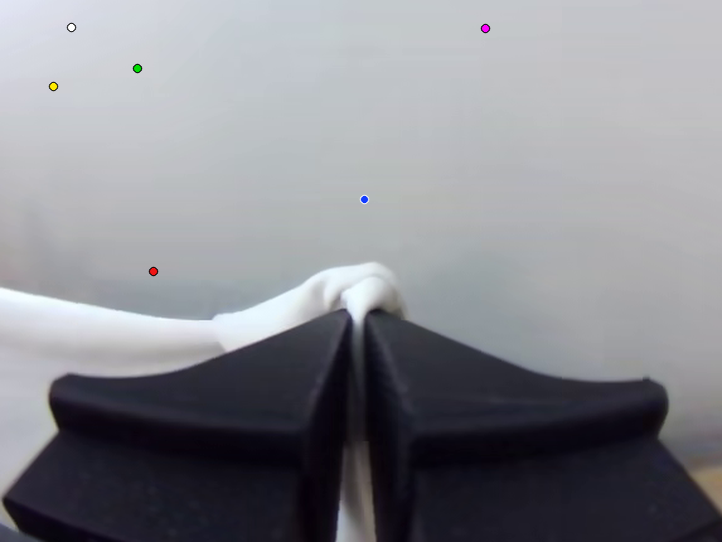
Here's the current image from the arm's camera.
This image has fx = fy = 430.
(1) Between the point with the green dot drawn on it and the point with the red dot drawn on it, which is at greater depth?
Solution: point with the red dot drawn on it
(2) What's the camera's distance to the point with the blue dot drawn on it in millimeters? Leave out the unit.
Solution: 418
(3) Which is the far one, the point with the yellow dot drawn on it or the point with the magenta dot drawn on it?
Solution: point with the yellow dot drawn on it
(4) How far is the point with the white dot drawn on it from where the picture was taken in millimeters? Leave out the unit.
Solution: 402
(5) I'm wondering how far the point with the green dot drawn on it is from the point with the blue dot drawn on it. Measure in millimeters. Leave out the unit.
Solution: 304
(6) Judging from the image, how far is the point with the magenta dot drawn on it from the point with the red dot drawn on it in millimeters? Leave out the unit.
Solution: 498
